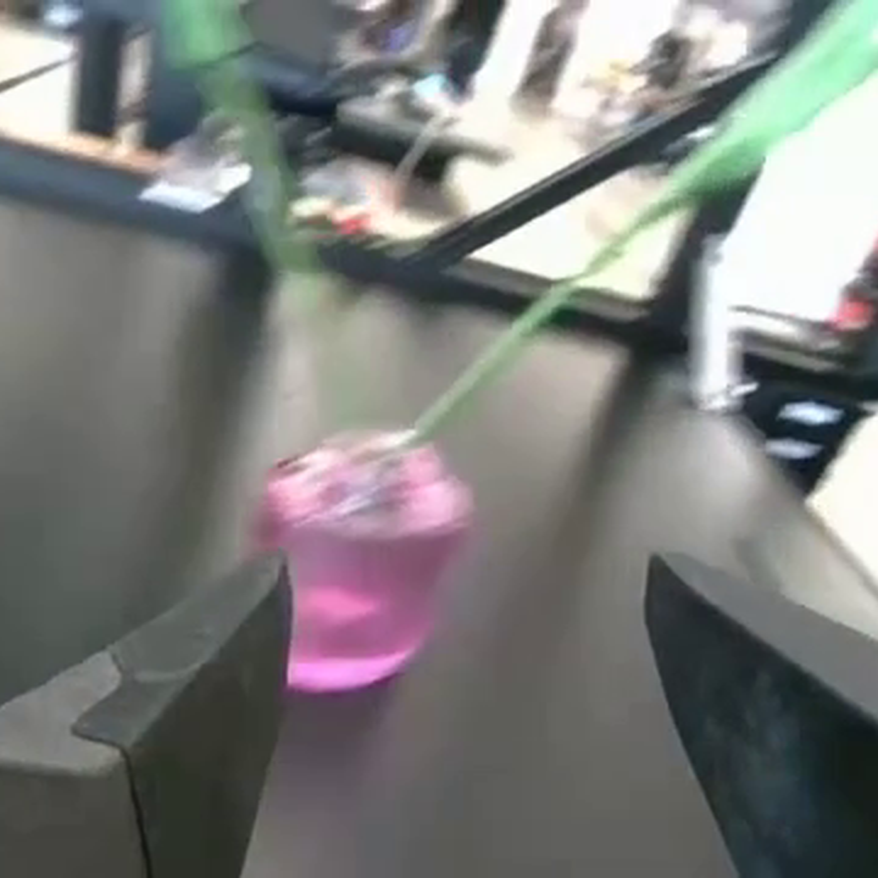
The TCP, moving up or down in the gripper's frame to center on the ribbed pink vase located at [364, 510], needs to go 1.7 in down.
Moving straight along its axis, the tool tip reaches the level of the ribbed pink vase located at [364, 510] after 4.7 in.
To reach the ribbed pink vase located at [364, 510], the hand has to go left.
